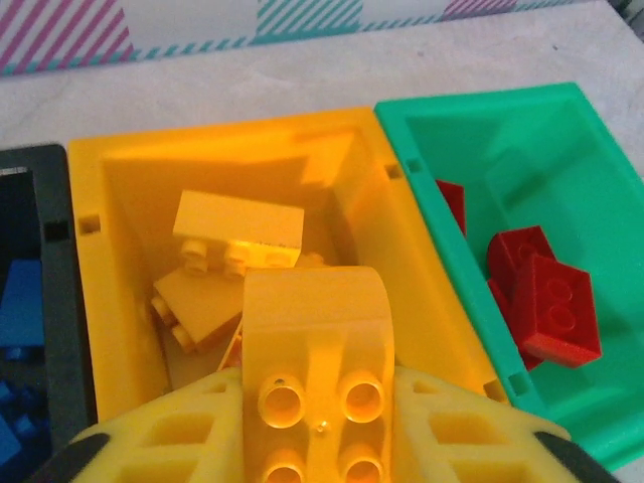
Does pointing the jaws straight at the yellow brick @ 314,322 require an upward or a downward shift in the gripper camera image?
Up.
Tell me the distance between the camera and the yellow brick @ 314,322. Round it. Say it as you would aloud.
Eight centimetres.
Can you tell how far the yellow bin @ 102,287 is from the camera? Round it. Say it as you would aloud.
Twelve centimetres.
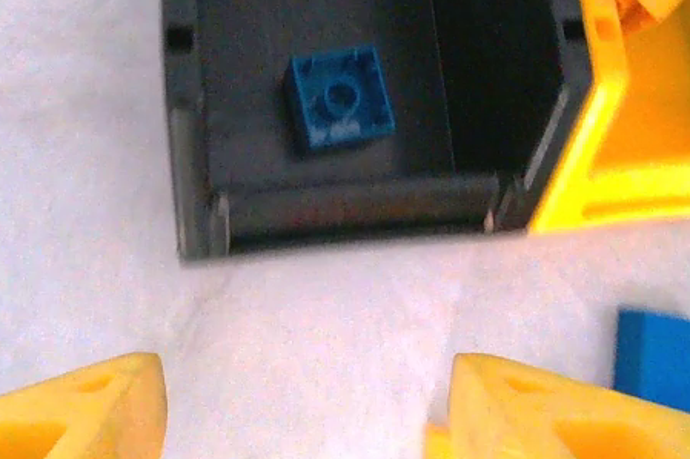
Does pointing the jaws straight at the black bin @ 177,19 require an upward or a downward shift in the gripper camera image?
Up.
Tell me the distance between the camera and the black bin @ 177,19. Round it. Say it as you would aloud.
Fifteen centimetres.
